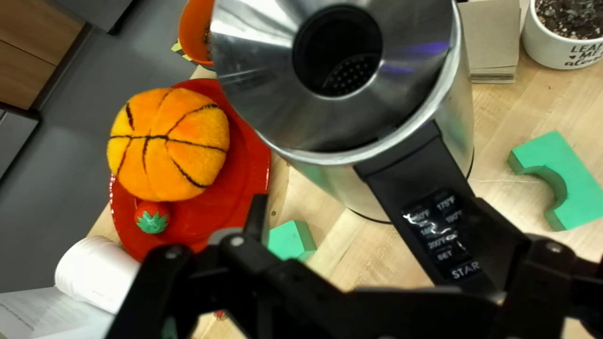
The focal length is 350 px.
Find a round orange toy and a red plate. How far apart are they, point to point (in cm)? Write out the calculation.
Round orange toy: at (167, 144), depth ~ 37.2 cm
Red plate: at (243, 171), depth ~ 42.7 cm
Difference in the image plane ~ 7.8 cm
Depth difference = 42.7 - 37.2 = 5.5 cm
Distance = sqrt(difference in the image plane**2 + depth difference**2) = sqrt(7.8**2 + 5.5**2) = 9.5 cm
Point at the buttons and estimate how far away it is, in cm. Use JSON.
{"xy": [436, 232], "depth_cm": 15.5}
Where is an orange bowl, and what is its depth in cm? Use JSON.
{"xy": [192, 28], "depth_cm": 45.0}
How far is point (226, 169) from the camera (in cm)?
43.9
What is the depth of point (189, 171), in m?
0.381
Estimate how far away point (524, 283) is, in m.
0.089
